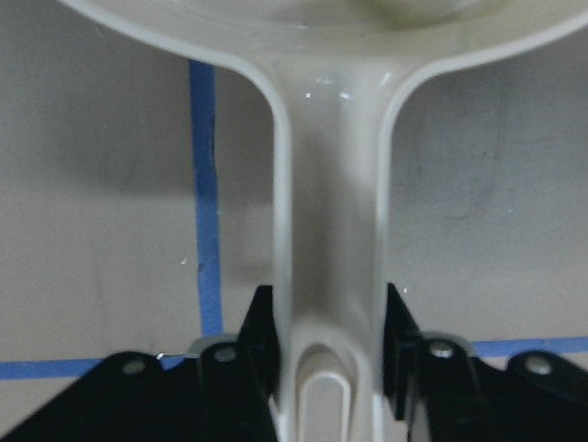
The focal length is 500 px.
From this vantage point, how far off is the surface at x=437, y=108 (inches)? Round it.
About 8in.
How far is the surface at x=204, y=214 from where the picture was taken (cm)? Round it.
About 22cm.
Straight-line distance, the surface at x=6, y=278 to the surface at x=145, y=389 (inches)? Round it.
About 6in, straight-line.
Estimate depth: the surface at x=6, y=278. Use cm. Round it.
Approximately 22cm.
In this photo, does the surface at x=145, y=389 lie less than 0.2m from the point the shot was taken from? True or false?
true
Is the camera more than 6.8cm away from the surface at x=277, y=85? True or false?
true
